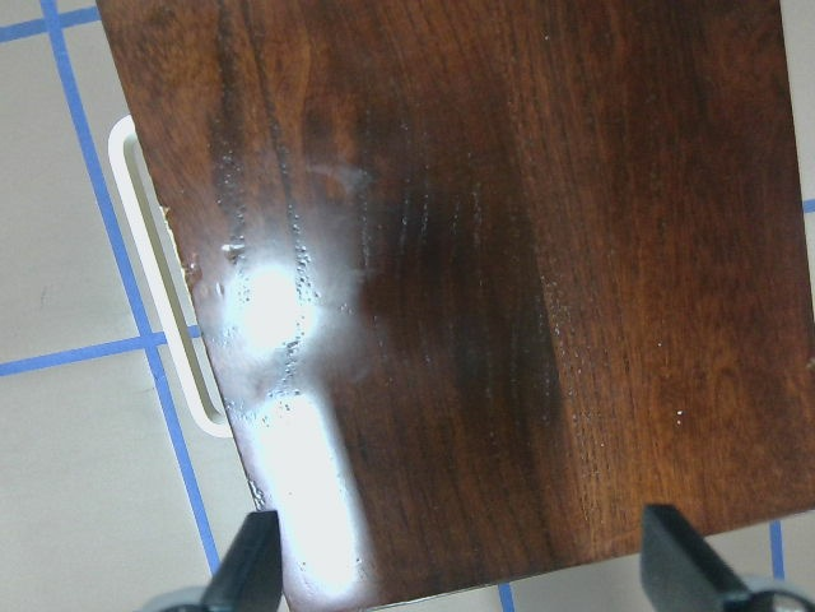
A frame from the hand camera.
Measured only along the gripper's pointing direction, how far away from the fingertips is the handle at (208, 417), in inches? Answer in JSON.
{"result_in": 5.8}
